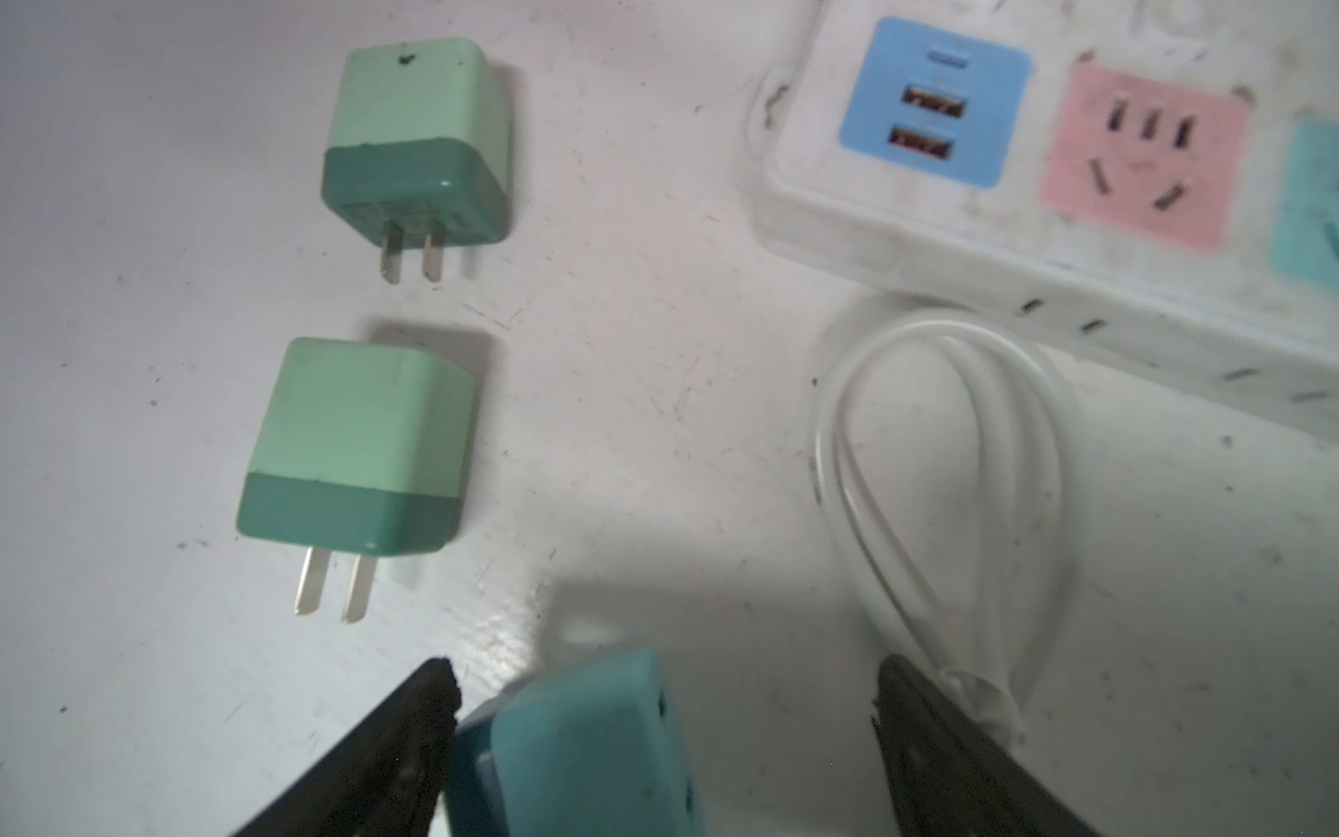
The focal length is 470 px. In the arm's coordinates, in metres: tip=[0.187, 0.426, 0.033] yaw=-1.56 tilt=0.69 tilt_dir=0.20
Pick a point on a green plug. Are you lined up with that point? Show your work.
Green plug: at (356, 475)
Spot straight below the gripper: (675, 648)
Offset right in the picture: about -0.068 m
Offset up in the picture: about 0.039 m
Picture right, in the arm's axes = (cos(yaw), sin(yaw)) = (cos(-1.56), sin(-1.56)) = (0.011, -1.000)
Picture up, in the arm's axes = (-sin(yaw), cos(yaw)) = (1.000, 0.011)
Move = offset right * picture right + offset up * picture up = -0.068 * (0.011, -1.000) + 0.039 * (1.000, 0.011) = (0.038, 0.068) m
Target = tip + move = (0.187, 0.426) + (0.038, 0.068) = (0.225, 0.494) m
Length of the move = sqrt(0.038^2 + 0.068^2) = 0.078 m
Lined up (within 0.02 m)? 0.078 >= 0.02, so no
